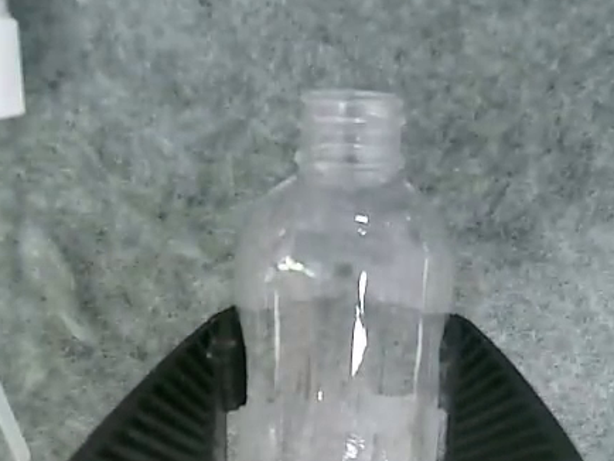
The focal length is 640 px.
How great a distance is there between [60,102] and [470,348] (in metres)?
0.094

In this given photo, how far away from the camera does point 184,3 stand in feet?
0.412

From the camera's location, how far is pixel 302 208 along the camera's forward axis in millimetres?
128

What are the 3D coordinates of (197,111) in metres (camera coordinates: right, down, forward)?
(-0.022, -0.024, 0.132)

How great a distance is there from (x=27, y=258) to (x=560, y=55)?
0.120m

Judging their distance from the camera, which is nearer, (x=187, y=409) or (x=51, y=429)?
(x=187, y=409)

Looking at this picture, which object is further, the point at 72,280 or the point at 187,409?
the point at 72,280

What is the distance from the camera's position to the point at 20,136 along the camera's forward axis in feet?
0.443

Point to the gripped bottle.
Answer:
[347,249]

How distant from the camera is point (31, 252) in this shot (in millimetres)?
143

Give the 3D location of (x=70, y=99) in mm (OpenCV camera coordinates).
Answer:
(-47, -26, 132)

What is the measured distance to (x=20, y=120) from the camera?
13.4 cm

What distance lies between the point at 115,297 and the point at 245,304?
31 millimetres

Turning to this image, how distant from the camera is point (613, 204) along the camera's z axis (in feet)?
0.446

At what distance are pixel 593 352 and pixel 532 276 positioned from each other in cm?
2.6

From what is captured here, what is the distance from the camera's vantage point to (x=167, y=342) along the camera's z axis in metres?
0.150

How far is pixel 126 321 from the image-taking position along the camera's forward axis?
14.8cm
